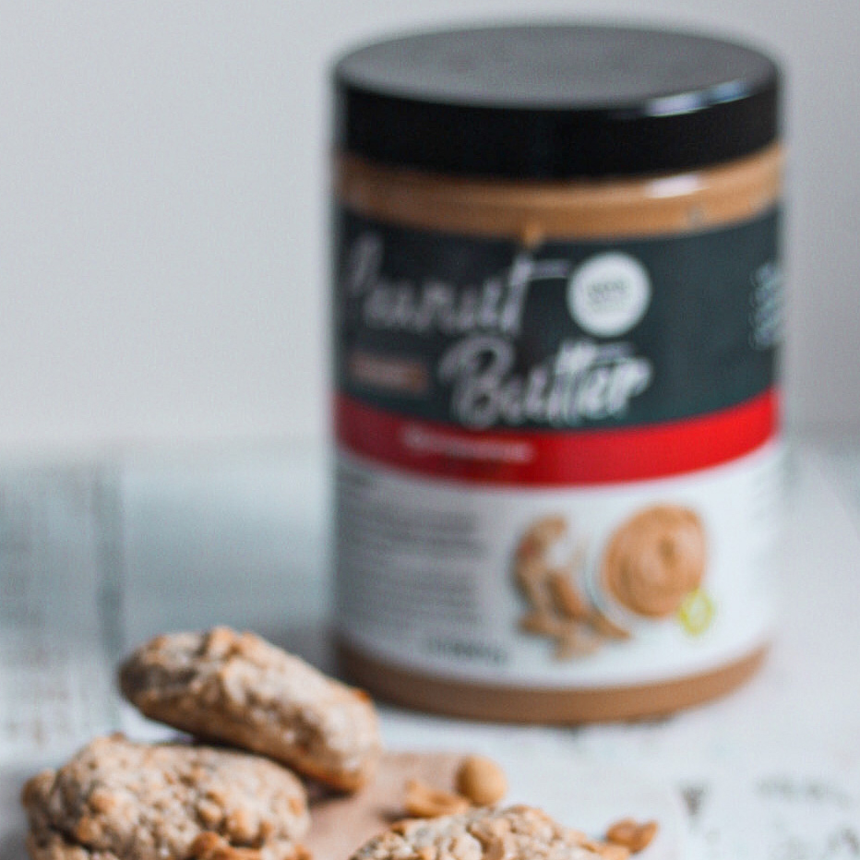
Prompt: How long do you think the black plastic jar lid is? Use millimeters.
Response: 98 mm.

